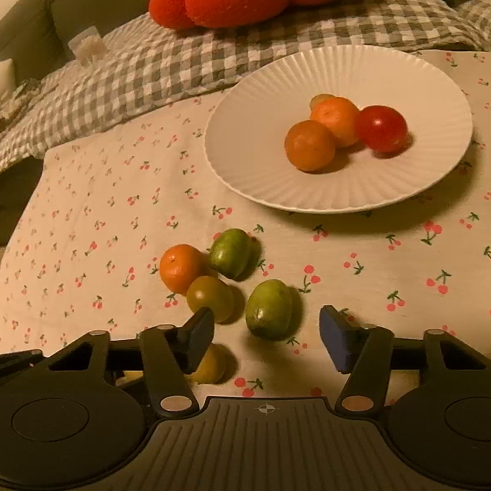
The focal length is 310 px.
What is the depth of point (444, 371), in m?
0.063
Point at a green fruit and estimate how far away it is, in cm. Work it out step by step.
Pixel: (269, 309)
Edge pixels: (262, 337), (276, 279)
Size in pixels = sqrt((276 - 262)^2 + (337 - 279)^2) = 60 px
Physical size: about 3.5 cm
Distance from the camera = focal length * physical size / size in pixels = 310 * 3.5 / 60 = 18.1 cm
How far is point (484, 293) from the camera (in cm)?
14.9
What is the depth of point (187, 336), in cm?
9.9
